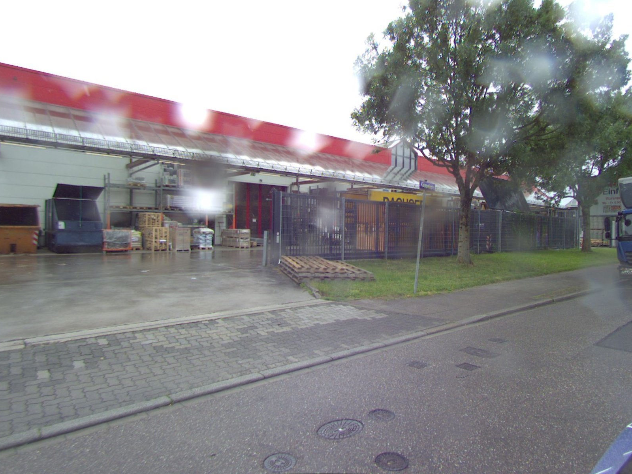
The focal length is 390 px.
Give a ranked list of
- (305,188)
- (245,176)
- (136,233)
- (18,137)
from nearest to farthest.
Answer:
(18,137)
(136,233)
(245,176)
(305,188)

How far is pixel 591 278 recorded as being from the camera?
13410 mm

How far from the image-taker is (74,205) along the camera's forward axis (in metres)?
19.1

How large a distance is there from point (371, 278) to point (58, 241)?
14618 millimetres

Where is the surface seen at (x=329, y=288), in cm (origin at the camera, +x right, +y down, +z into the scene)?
(32, 115, 920)

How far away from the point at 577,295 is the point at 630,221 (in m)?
5.20

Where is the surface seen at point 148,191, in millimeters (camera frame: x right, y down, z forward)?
(-10210, -2665, 24206)

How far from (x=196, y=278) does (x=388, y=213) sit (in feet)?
32.0

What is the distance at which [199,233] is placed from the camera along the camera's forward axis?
22.4m

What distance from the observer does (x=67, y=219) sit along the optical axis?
1891cm

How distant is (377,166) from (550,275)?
81.2ft

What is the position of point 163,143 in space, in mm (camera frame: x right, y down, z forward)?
(-9566, -5669, 24786)

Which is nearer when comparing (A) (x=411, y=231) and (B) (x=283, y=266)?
(B) (x=283, y=266)

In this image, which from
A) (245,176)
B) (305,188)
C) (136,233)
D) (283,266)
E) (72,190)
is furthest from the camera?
(305,188)

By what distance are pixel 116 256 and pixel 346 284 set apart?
14070 millimetres

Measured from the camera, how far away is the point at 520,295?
966 cm

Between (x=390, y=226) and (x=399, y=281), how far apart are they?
311 inches

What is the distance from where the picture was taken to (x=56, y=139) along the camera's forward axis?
56.3 ft

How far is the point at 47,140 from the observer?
1739cm

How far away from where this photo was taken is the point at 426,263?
15.4 m

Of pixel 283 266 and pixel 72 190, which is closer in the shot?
pixel 283 266

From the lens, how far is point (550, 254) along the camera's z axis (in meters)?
21.9

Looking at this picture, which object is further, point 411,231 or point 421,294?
point 411,231
